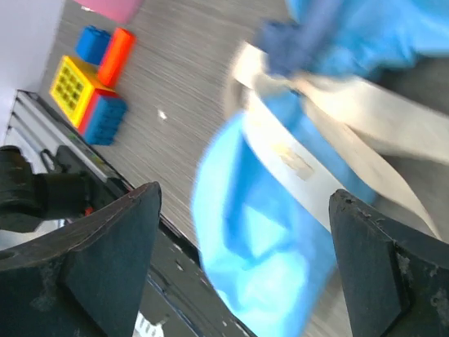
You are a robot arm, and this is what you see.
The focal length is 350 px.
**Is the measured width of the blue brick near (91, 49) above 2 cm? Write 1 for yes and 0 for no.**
1

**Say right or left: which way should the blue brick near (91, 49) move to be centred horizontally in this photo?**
Right.

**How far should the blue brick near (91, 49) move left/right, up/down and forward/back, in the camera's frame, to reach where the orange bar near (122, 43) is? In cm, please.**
4.5 cm to the right / 0.4 cm up / 1.0 cm back.

